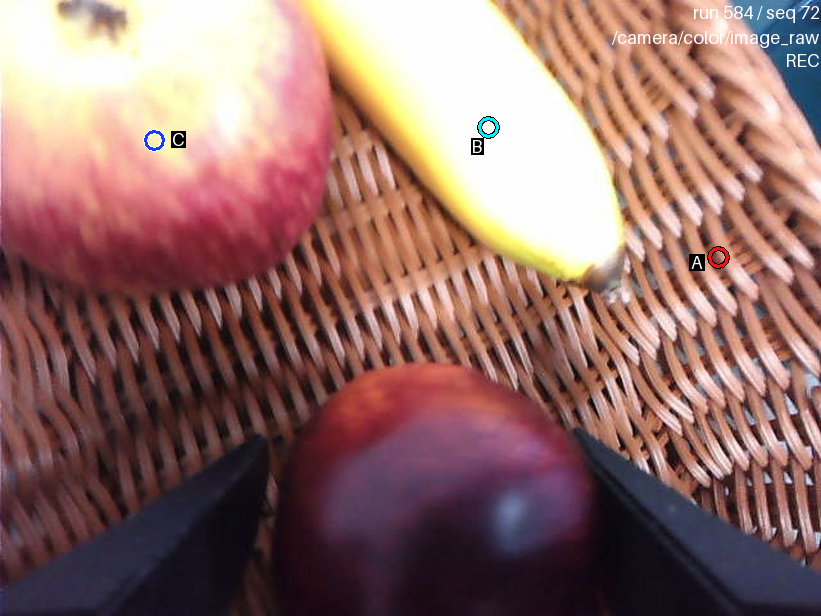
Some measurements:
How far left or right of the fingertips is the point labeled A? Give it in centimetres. 6.6 centimeters to the right
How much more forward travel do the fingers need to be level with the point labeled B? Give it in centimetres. 2.5 centimeters
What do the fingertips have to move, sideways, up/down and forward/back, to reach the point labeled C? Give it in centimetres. 4.1 centimeters to the left, 6.4 centimeters up, 1.3 centimeters back
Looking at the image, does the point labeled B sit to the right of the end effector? yes
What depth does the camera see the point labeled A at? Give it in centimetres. 13.1 centimeters
